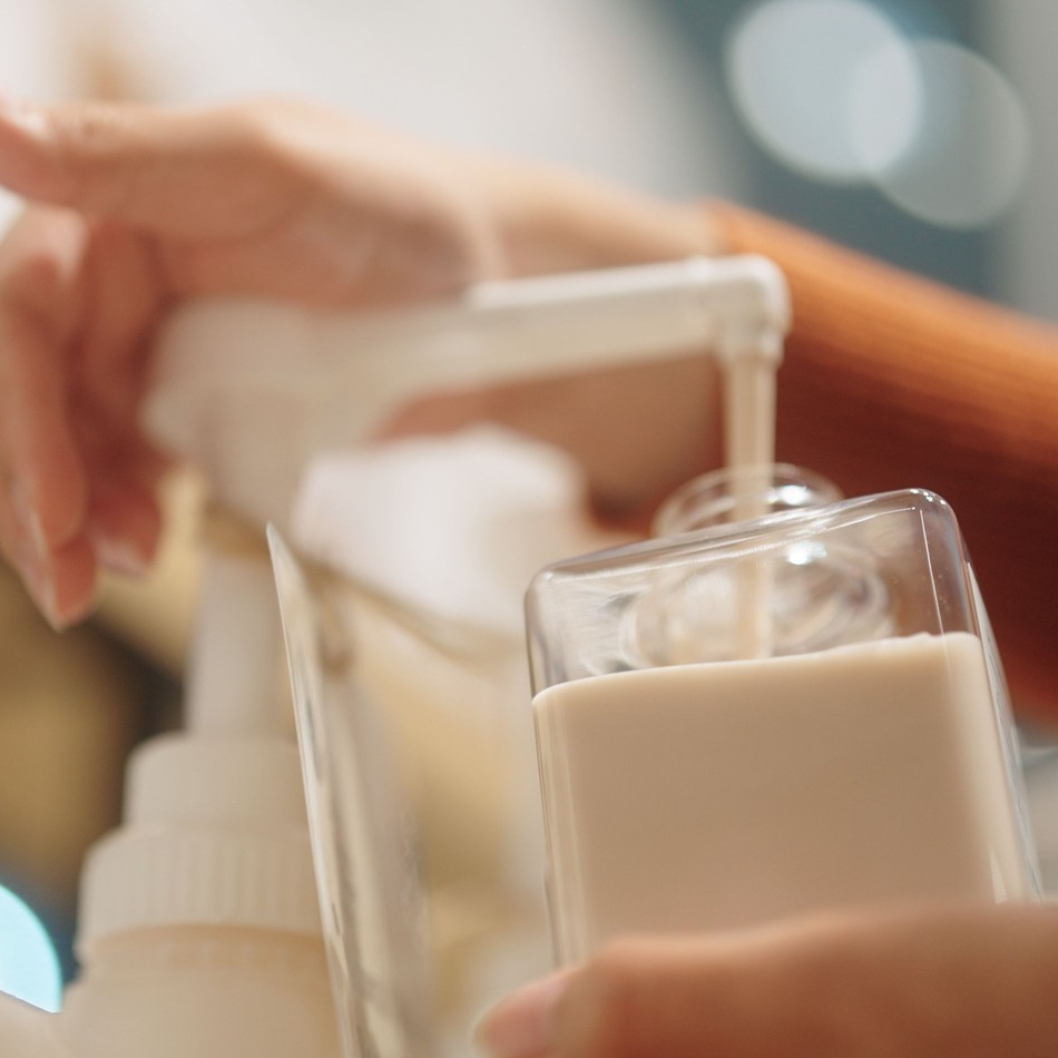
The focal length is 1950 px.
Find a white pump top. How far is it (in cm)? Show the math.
Pixel: (260, 464)
Opposite edges: (80, 939), (549, 277)
Span in the image = √((549 − 80)² + (939 − 277)²) = 811 px
Real span ≈ 15.7 cm
Depth = focal length × real span ÷ span in the image = 1950 × 15.7 ÷ 811 = 37.7 cm
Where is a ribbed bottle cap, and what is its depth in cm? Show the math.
Pixel: (206, 843)
Opposite edges: (80, 899), (301, 800)
Span in the image = √((301 − 80)² + (899 − 800)²) = 242 px
Real span ≈ 3.6 cm
Depth = focal length × real span ÷ span in the image = 1950 × 3.6 ÷ 242 = 29.0 cm
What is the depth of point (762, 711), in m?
0.272
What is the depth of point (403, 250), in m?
0.433
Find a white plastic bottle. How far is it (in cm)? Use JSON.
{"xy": [208, 948], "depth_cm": 28.1}
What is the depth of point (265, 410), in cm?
37.4
